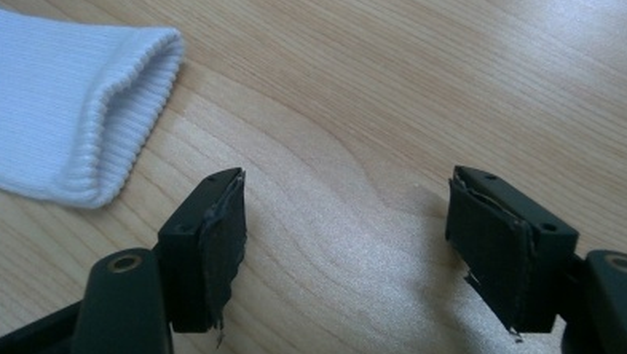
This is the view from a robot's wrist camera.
<question>Depth to the spot at [512, 327], please. Answer in m. Roughly is fine.</question>
<answer>0.07</answer>
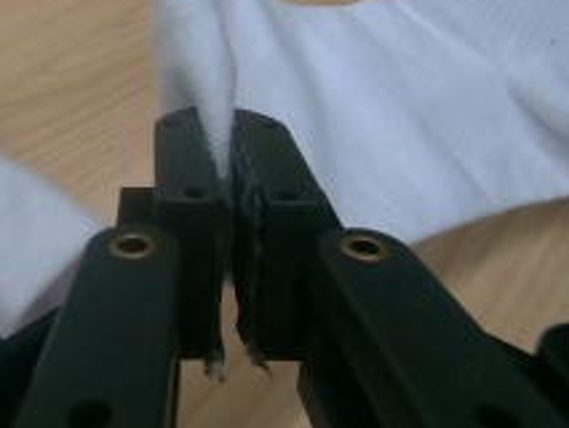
<question>Depth to the spot at [506, 156], please. Answer in m. Roughly is fine.</question>
<answer>0.19</answer>
